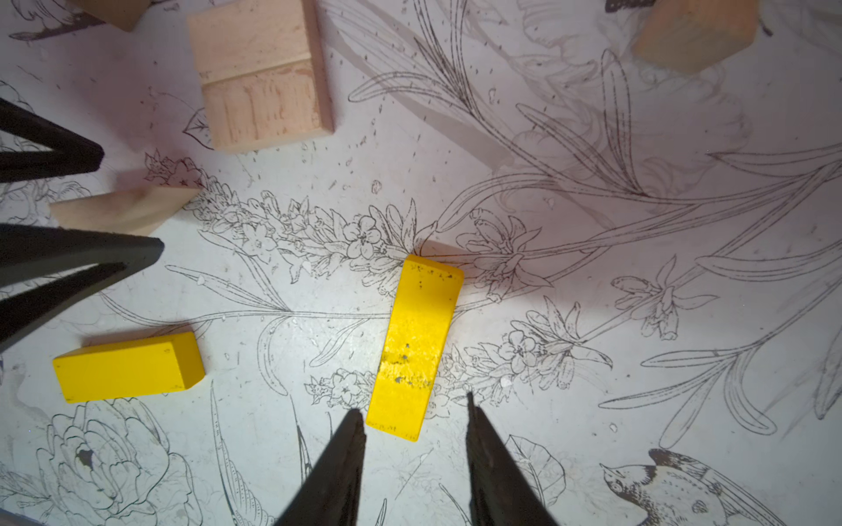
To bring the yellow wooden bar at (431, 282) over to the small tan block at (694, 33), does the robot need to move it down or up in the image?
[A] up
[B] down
[A]
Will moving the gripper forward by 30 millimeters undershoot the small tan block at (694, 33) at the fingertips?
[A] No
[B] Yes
[B]
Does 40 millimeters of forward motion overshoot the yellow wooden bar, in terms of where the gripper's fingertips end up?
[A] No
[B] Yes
[A]
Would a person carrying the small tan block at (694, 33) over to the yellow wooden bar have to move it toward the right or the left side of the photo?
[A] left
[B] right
[A]
